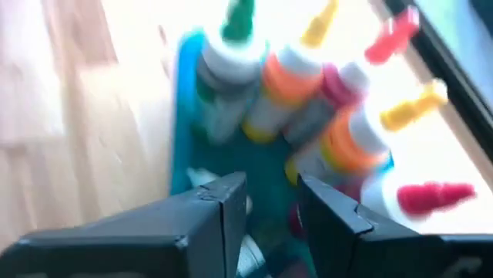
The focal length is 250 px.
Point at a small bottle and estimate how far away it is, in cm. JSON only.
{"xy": [291, 76], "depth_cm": 13.1}
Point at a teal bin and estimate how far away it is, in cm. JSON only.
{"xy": [257, 159], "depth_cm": 20.0}
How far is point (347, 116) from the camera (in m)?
0.13
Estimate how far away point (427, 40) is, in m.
0.29
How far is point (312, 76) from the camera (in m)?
0.13
